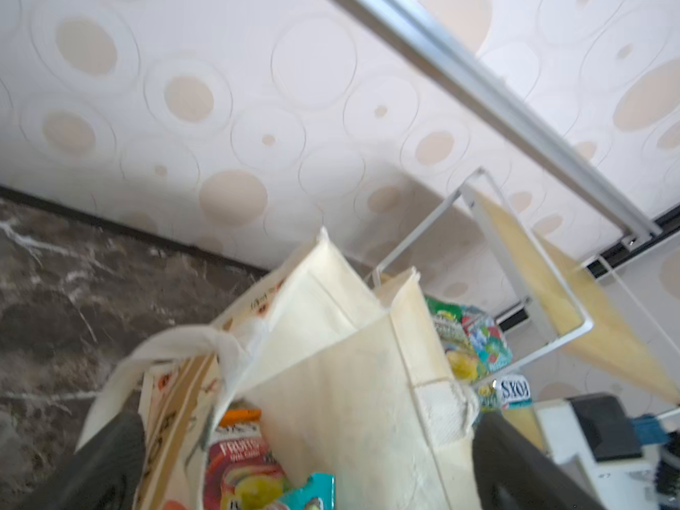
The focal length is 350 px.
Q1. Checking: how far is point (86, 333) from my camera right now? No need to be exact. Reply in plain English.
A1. It's roughly 15 inches from the lens.

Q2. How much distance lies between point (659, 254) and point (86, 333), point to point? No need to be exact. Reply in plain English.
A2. Just about 40 inches.

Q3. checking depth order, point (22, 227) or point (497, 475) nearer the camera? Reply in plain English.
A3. Point (497, 475) is closer to the camera.

